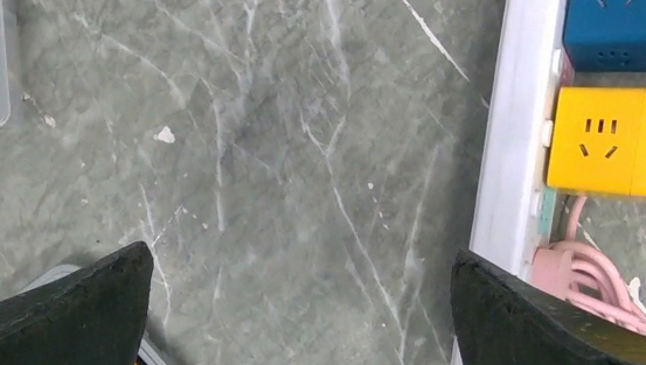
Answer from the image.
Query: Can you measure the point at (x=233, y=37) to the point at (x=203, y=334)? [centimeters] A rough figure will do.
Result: Around 19cm.
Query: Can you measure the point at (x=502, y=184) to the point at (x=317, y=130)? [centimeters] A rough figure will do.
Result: Around 12cm.
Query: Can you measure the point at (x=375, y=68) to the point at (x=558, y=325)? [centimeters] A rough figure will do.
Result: Around 27cm.
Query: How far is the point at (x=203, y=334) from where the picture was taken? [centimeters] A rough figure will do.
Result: I'd say 32cm.
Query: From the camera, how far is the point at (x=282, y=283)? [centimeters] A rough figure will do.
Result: It's about 33cm away.
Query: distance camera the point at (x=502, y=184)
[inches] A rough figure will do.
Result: It's 11in away.
